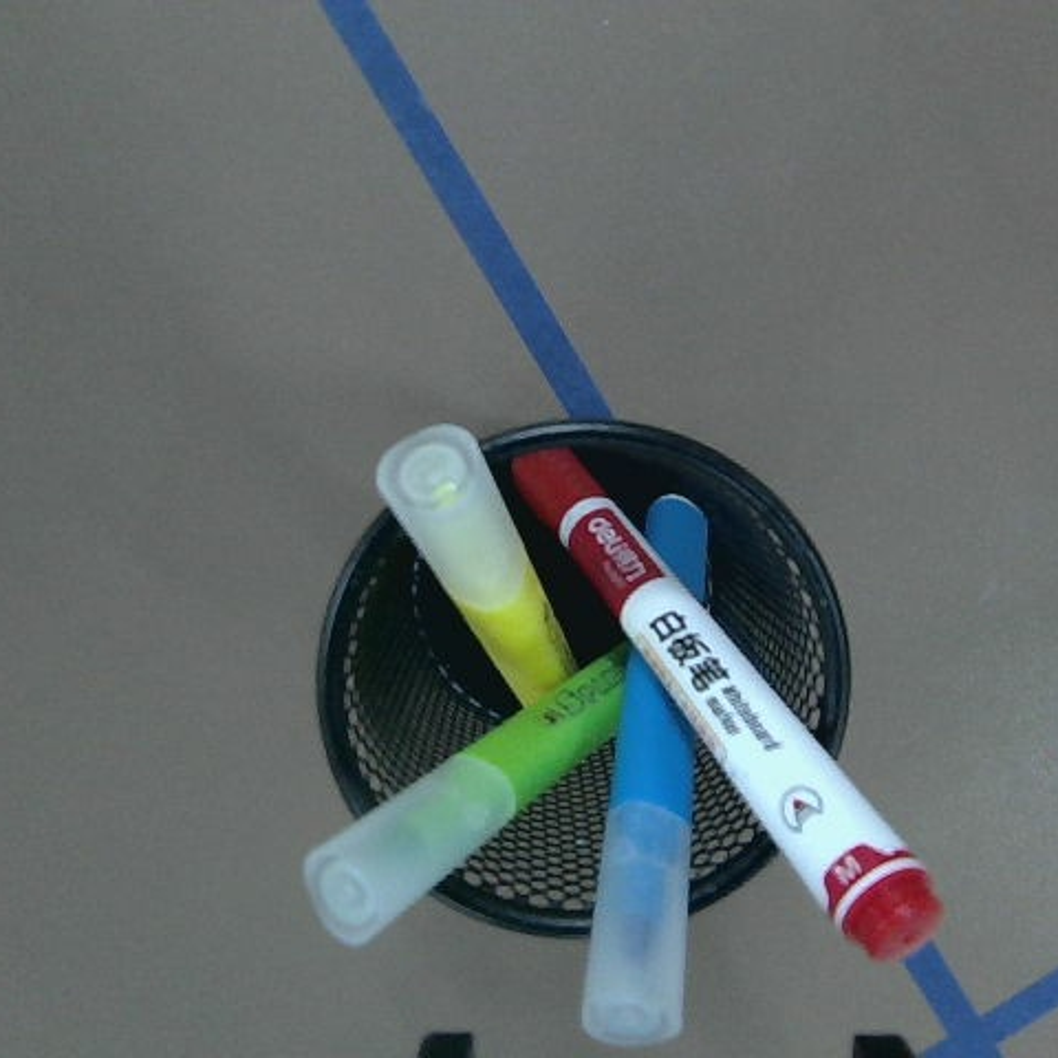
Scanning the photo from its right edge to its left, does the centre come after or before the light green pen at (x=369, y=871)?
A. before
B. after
A.
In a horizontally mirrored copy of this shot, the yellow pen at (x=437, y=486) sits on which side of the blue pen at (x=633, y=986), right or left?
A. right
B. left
A.
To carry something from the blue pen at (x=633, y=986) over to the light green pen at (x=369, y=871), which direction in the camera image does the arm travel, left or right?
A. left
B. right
A.
